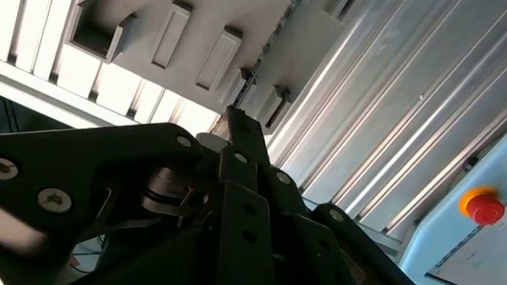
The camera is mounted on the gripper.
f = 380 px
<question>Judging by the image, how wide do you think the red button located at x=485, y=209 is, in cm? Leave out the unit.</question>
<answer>2.8</answer>
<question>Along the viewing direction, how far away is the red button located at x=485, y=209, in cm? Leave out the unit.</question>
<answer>35.4</answer>
